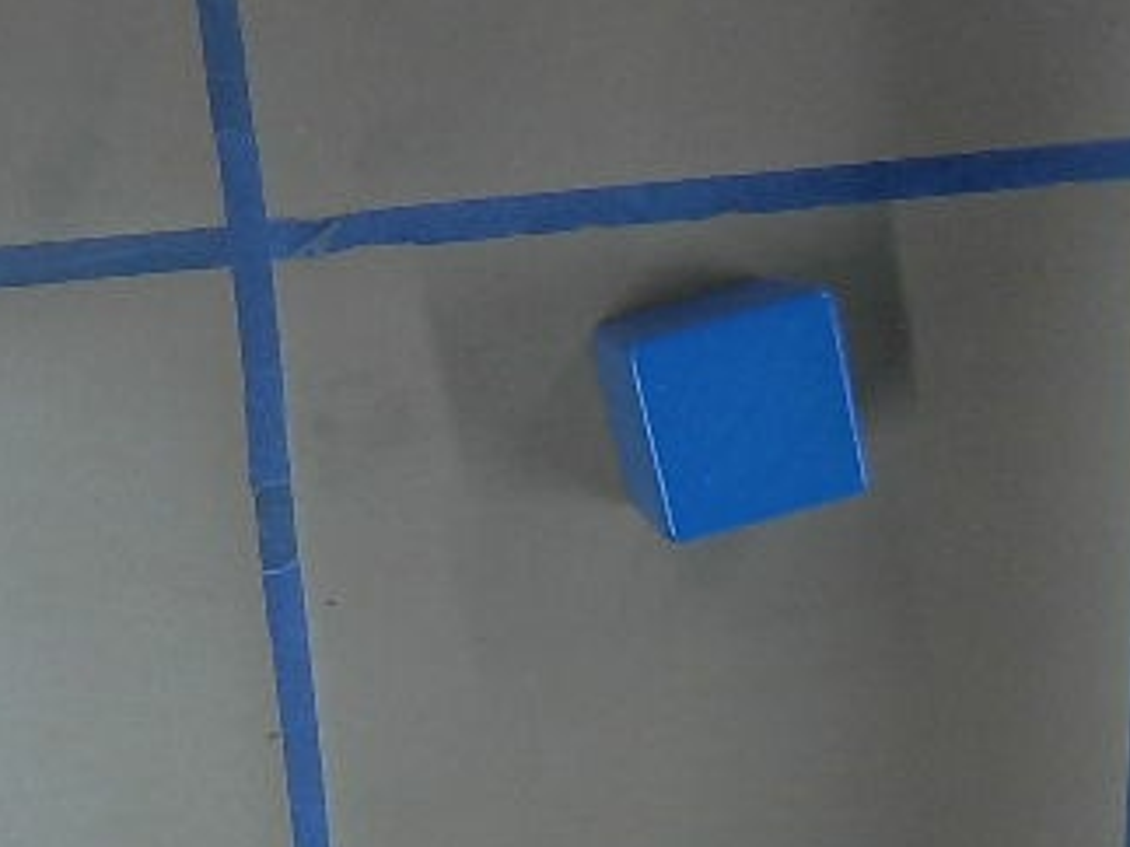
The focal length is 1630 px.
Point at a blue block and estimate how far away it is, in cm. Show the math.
Position in the image: (729, 383)
Edge pixels: (707, 297), (763, 521)
Apparent size = √((763 − 707)² + (521 − 297)²) = 231 px
Actual size ≈ 5.5 cm
Depth = focal length × actual size ÷ apparent size = 1630 × 5.5 ÷ 231 = 38.8 cm
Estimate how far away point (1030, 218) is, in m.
0.418
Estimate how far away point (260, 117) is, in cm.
40.2
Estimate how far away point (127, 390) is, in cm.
41.8
